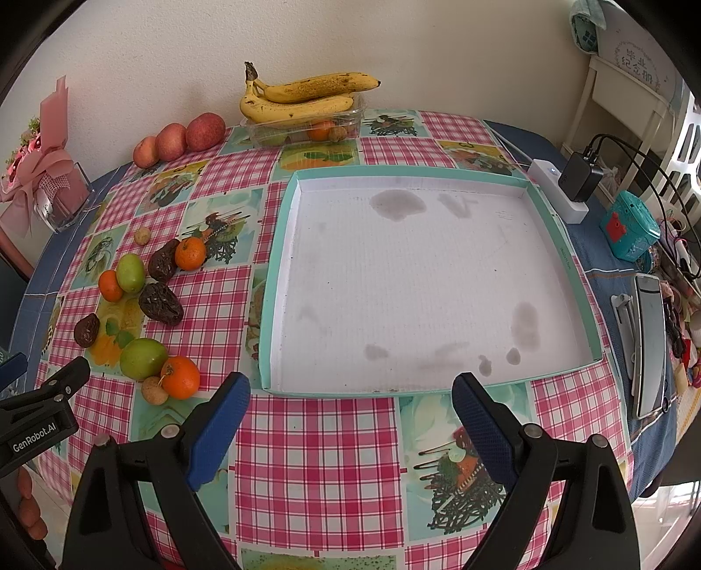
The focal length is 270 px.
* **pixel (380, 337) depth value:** 21.1 cm.
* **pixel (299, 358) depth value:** 20.7 cm.
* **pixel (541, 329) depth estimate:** 20.5 cm.
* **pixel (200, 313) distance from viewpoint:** 23.1 cm.
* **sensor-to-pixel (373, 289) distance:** 23.1 cm.
